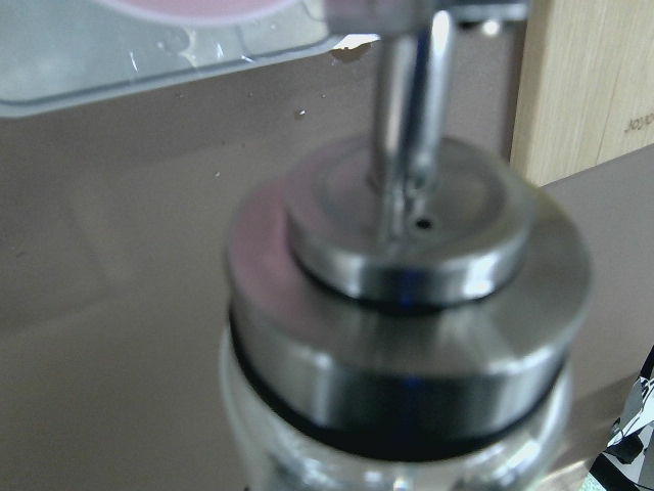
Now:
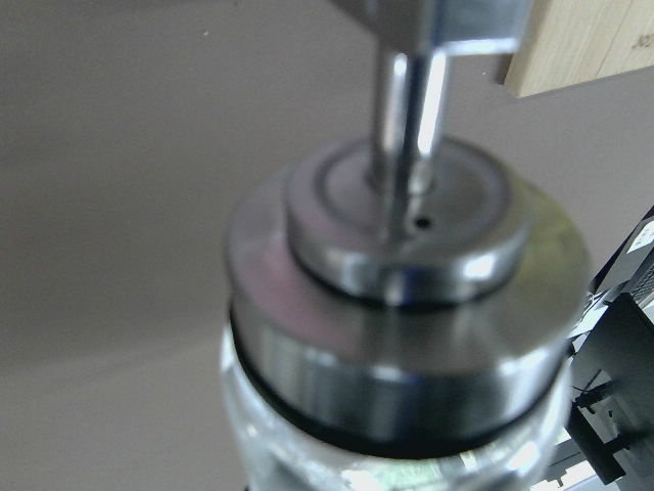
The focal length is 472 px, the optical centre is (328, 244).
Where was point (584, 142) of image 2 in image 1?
[600, 225]
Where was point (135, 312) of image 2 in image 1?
[163, 461]
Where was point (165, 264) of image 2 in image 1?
[191, 404]
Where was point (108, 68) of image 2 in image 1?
[129, 216]
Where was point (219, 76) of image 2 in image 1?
[233, 210]
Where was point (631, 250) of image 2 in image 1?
out of view
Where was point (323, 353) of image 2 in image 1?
moved
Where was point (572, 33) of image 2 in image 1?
[564, 126]
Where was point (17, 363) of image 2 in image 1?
out of view
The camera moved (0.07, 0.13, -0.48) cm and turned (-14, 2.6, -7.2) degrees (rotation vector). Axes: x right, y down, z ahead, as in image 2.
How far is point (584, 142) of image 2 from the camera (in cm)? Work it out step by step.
In image 1: (600, 225)
Lens distortion: small
Without the rotation = (600, 225) rotated by (14, -2.6, 7.2) degrees = (588, 142)
Disparity in x = 588 - 584 = 4 px, too small to triangulate
Depth by eye ≈ 41.1 cm
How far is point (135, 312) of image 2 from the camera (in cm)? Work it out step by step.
In image 1: (163, 461)
Lens distortion: small
Without the rotation = (163, 461) rotated by (14, -2.6, 7.2) degrees = (134, 314)
Disparity in y = 314 - 312 = 2 px, too small to triangulate
Depth by eye ≈ 36.3 cm
